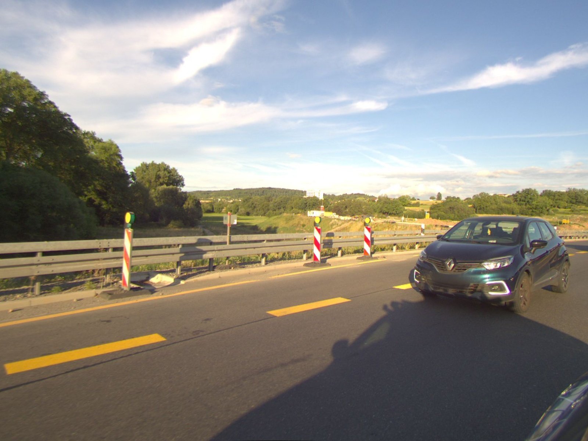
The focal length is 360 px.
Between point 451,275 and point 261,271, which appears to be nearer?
point 451,275

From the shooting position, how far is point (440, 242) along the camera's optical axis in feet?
23.3

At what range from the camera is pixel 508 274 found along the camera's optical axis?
5.90 m

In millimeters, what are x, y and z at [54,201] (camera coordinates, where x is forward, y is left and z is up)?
(52227, 35248, 2704)

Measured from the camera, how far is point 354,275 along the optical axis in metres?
9.40

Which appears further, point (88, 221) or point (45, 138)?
point (45, 138)

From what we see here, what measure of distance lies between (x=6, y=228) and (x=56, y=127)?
3205 cm

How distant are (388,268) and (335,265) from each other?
1.58 meters

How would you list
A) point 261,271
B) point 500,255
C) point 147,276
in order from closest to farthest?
point 500,255 → point 147,276 → point 261,271

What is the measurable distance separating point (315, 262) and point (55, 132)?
275ft

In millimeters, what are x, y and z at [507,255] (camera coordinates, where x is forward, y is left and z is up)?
(6005, -3410, -543)

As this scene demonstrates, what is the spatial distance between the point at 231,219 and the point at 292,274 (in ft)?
7.30

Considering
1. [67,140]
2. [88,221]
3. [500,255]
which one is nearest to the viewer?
[500,255]

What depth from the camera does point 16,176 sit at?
49547mm

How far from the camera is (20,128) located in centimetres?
6761

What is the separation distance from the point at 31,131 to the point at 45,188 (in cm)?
2271

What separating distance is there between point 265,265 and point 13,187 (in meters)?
54.1

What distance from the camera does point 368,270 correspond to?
1022 cm

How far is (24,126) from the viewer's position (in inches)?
2655

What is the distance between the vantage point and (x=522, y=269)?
19.8ft

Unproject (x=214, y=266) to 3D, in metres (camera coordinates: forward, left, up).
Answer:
(9.72, 2.15, -1.20)

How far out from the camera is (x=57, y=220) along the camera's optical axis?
5337 cm

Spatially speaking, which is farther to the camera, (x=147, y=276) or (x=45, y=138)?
(x=45, y=138)
